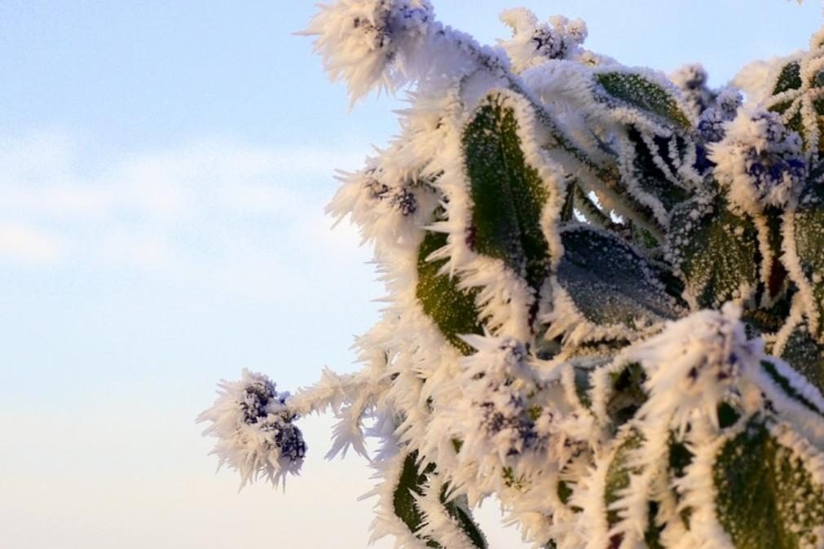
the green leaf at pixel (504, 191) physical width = 0.8 inches
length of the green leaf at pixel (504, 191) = 2.1 inches
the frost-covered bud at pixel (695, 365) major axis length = 1.2 inches
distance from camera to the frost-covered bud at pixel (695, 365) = 15.9 inches
